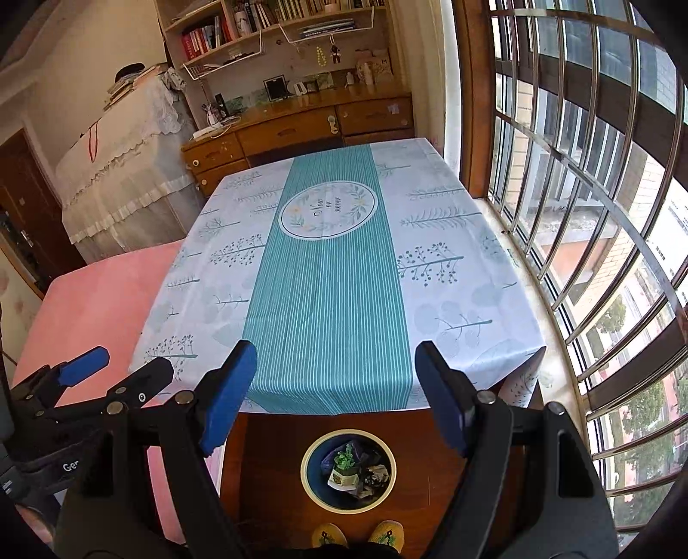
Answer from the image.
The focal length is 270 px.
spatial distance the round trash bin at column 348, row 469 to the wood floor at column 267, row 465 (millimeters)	337
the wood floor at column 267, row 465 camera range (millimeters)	739
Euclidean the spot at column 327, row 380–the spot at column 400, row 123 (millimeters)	1137
